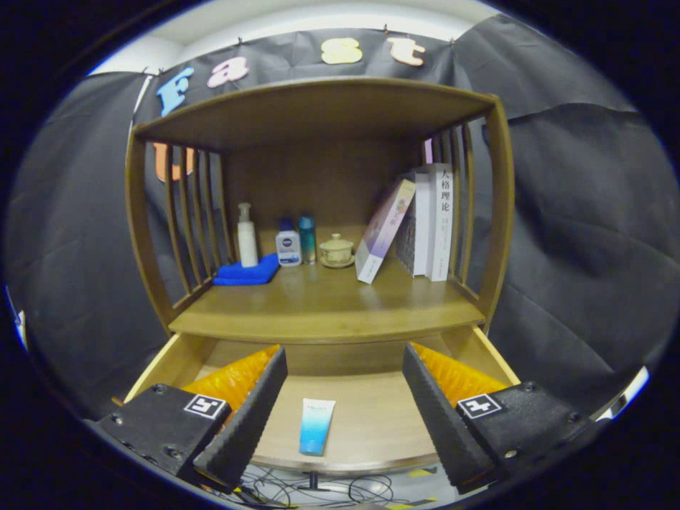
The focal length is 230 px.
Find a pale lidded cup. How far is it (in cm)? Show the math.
Location: (337, 249)
Opposite edges: (318, 251), (353, 251)
Span in pixels = 353 - 318 = 35 px
Physical span: about 8.5 cm
Depth = focal length * physical span / span in pixels = 230 * 8.5 / 35 = 55.9 cm
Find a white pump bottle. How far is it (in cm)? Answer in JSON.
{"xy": [247, 236], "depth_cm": 56.0}
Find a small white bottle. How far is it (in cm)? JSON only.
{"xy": [289, 244], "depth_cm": 57.2}
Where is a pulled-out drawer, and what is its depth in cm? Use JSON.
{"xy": [379, 427], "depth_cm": 23.7}
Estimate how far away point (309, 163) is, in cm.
54.7
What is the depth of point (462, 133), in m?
0.33
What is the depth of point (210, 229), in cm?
48.2
